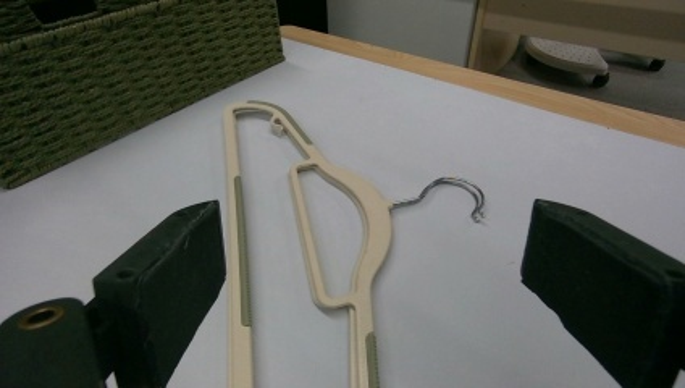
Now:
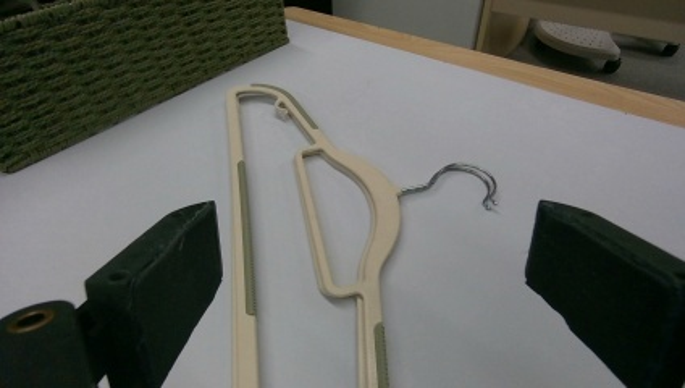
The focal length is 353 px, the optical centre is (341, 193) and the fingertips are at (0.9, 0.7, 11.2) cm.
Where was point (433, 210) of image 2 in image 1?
[424, 223]
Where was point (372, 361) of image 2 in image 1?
[363, 369]
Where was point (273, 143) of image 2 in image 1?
[269, 158]
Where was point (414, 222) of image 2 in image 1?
[405, 234]
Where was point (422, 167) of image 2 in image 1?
[413, 181]
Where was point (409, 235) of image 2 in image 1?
[400, 247]
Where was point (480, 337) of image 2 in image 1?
[471, 343]
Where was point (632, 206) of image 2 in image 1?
[615, 216]
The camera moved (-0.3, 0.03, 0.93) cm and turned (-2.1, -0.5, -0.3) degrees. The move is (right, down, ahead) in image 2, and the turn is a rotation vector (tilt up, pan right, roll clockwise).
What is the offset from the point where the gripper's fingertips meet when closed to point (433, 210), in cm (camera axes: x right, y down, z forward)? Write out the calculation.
Same point in image 1: (424, 223)
Lens distortion: small
Without the rotation = (424, 223) rotated by (2.1, 0.5, 0.3) degrees = (427, 210)
Shift in x = 427 - 433 = -6 px, too small to triangulate
Depth by eye ~ 27.2 cm
Right of the camera = (x - centre x) * depth / focal length = (433 - 341) * 27.2 / 353 = 7.1 cm
Down from the camera = (y - centre y) * depth / focal length = (210 - 193) * 27.2 / 353 = 1.3 cm
Offset = (right, down, depth) - fingertips = (7.1, 1.3, 27.2) - (0.9, 0.7, 11.2) = (6.2, 0.6, 16.0) cm
Between the fingers? no
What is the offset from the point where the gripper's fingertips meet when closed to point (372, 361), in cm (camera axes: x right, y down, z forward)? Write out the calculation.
Same point in image 1: (363, 369)
Lens distortion: small
Without the rotation = (363, 369) rotated by (2.1, 0.5, 0.3) degrees = (365, 353)
Shift in y = 353 - 361 = -8 px, too small to triangulate
Depth by eye ~ 19.5 cm
Right of the camera = (x - centre x) * depth / focal length = (372 - 341) * 19.5 / 353 = 1.7 cm
Down from the camera = (y - centre y) * depth / focal length = (361 - 193) * 19.5 / 353 = 9.3 cm
Offset = (right, down, depth) - fingertips = (1.7, 9.3, 19.5) - (0.9, 0.7, 11.2) = (0.8, 8.6, 8.3) cm
Between the fingers? no
